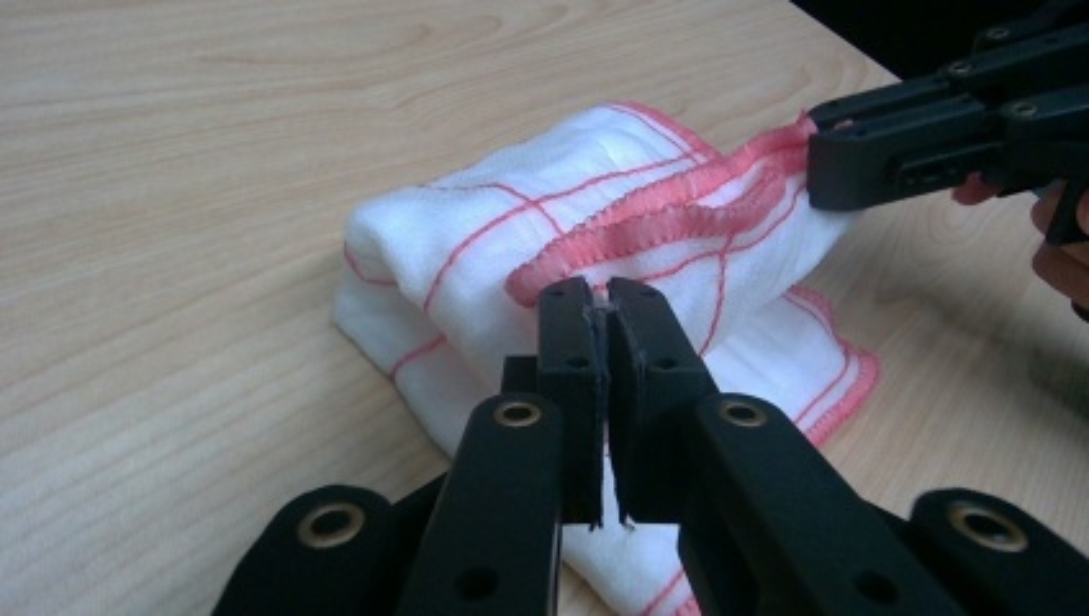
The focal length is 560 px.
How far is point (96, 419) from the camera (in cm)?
12.4
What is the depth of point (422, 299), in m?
0.108
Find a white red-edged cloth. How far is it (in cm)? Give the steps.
Pixel: (622, 160)
Edge pixels: (339, 285), (811, 268)
Apparent size = √((811 - 339)² + (285 - 268)²) = 472 px
True size ≈ 13.1 cm
Distance = focal length · true size / apparent size = 560 · 13.1 / 472 = 15.5 cm
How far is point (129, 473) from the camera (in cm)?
12.0
